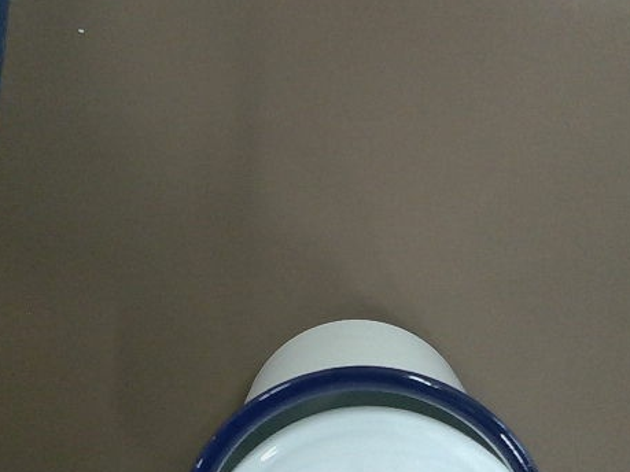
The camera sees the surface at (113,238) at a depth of 29.8 cm.
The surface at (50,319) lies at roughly 29.7 cm from the camera.
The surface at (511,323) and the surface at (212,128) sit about 16.4 cm from each other.
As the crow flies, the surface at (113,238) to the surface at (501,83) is 19.3 cm.
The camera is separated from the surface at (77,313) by 29.6 cm.
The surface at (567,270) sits 28.9 cm from the camera.
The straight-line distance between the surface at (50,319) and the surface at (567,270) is 24.0 cm.
